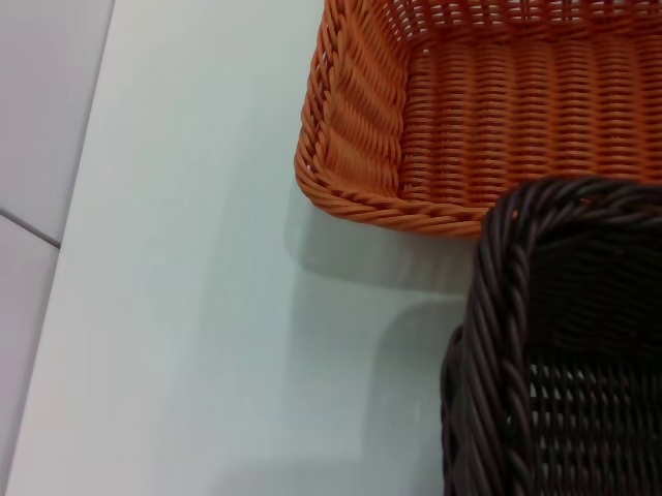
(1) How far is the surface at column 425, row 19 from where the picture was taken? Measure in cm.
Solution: 41.7
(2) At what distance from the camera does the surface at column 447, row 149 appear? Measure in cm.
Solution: 39.7
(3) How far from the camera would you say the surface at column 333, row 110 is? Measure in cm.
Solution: 34.2
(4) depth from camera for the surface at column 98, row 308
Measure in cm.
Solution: 42.9
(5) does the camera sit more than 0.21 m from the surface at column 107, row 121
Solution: yes
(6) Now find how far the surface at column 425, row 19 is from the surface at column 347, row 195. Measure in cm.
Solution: 17.4
